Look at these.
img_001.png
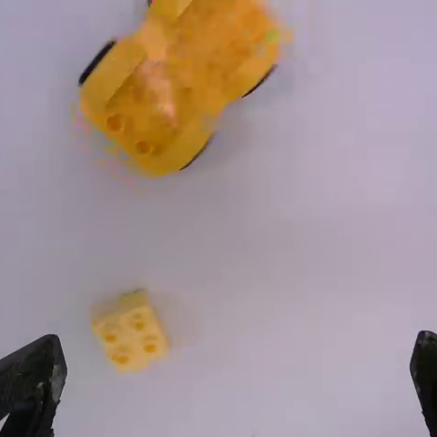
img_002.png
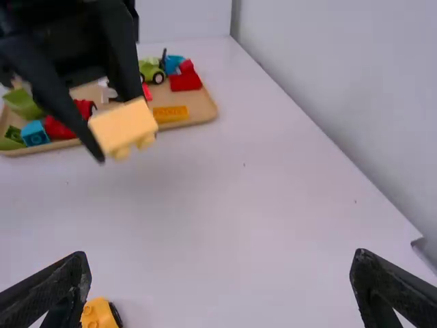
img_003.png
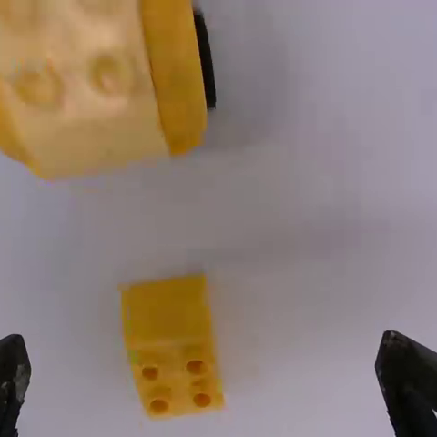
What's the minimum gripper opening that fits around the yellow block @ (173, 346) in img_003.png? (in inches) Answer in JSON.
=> {"result_in": 1.2}
